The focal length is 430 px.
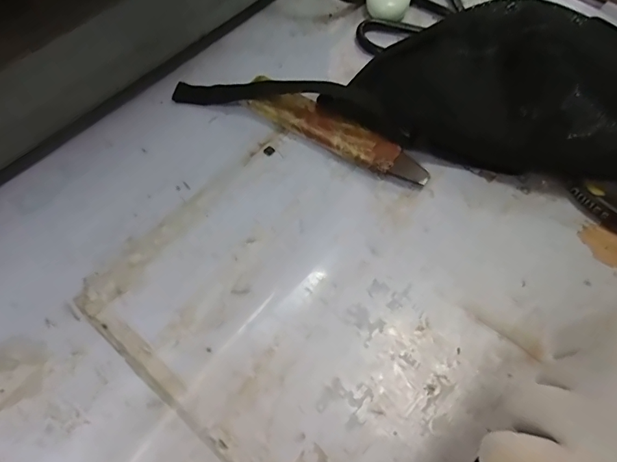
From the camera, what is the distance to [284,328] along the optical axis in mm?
311

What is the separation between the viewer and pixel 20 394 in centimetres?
28.6

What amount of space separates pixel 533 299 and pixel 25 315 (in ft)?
1.223

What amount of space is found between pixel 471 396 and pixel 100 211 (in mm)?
314

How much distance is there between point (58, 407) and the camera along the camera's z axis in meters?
0.284

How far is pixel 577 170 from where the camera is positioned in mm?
350

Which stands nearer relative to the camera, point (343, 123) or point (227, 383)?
point (227, 383)

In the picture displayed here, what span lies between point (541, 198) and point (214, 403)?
1.019ft

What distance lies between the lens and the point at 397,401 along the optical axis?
0.948 ft

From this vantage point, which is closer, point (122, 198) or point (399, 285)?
point (399, 285)

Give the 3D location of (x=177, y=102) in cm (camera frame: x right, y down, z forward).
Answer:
(-12.5, -12.3, 41.1)

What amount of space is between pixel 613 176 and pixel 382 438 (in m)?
0.272

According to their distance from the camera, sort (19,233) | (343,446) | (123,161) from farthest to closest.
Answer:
(123,161)
(19,233)
(343,446)

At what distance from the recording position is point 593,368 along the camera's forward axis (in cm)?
18.1

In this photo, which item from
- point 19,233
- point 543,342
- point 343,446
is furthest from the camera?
point 19,233

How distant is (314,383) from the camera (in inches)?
11.60

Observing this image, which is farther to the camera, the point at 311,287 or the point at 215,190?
the point at 215,190

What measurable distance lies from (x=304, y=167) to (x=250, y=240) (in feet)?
0.280

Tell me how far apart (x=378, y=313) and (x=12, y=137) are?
1.044 ft

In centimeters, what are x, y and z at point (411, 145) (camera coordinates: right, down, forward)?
(9.3, -7.8, 38.9)

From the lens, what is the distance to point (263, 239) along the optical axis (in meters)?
0.344

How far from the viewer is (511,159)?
36.5 centimetres

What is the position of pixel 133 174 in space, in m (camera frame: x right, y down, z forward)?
(-0.151, -0.049, 0.370)
